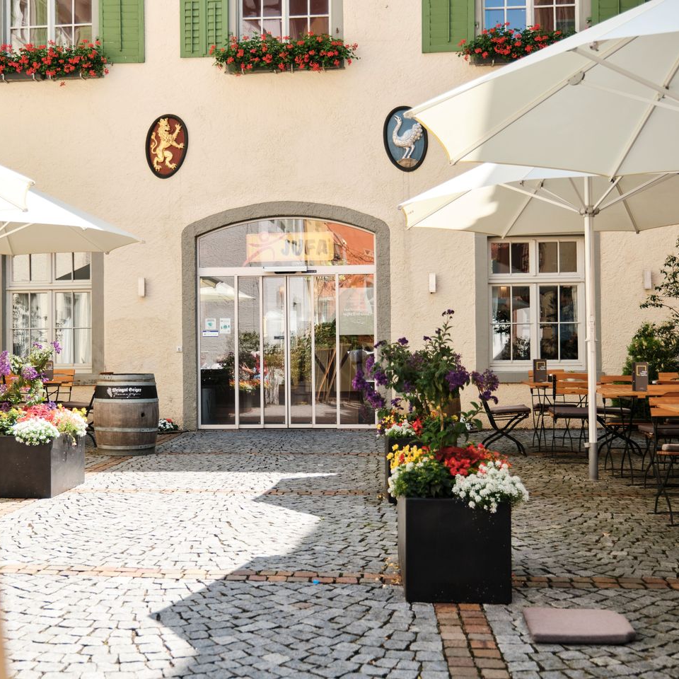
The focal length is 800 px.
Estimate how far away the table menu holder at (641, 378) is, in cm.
653.1
